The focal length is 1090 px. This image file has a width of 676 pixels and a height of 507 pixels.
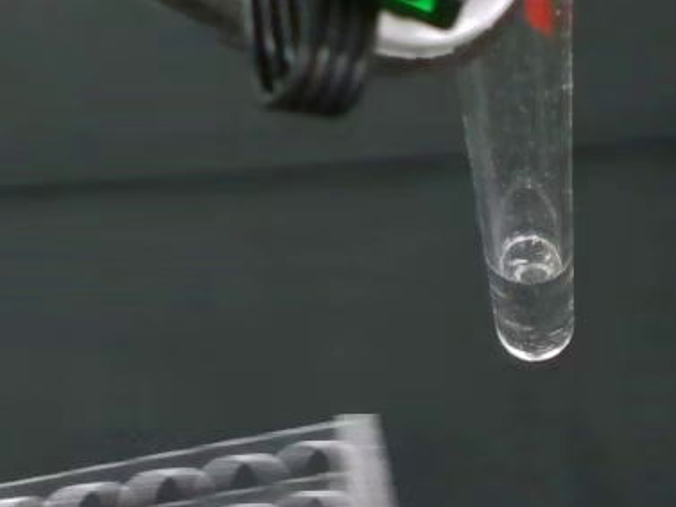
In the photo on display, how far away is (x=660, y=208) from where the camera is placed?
518 millimetres

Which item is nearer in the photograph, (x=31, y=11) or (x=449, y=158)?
(x=449, y=158)

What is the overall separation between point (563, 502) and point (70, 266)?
235 mm

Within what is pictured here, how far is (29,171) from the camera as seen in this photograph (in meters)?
0.523

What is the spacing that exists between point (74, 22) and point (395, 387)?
28.1 cm

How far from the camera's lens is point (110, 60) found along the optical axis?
1.881 ft

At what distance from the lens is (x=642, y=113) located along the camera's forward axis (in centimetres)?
55.8

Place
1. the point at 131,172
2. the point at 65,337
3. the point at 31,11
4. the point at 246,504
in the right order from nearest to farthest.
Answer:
the point at 246,504 < the point at 65,337 < the point at 131,172 < the point at 31,11

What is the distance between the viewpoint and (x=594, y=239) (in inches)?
19.91

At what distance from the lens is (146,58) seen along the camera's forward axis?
0.575 metres

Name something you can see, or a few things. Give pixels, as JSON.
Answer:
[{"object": "tube", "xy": [522, 194]}]

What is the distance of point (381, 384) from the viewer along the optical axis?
1.484 feet

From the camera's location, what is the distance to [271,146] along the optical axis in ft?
1.764

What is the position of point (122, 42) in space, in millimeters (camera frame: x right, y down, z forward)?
(-113, -112, 582)

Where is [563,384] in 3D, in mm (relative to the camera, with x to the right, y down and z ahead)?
(94, 55, 455)

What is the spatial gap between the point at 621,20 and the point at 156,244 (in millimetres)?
286

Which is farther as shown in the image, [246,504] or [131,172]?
[131,172]

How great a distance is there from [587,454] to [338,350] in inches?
4.33
